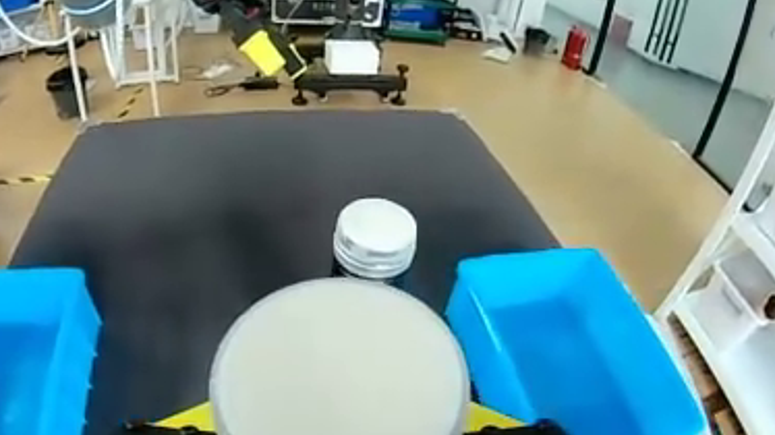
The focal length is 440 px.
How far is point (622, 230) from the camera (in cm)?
187.3
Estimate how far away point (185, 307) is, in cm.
39.5
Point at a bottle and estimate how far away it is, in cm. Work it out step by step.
Position in the image: (376, 228)
Endpoints: (334, 232), (416, 248)
Size in pixels = √((416 - 334)² + (248 - 232)²) = 84 px
Physical size ≈ 3.9 cm
Depth = focal length · physical size / size in pixels = 440 · 3.9 / 84 = 20.4 cm
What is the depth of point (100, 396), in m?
0.31
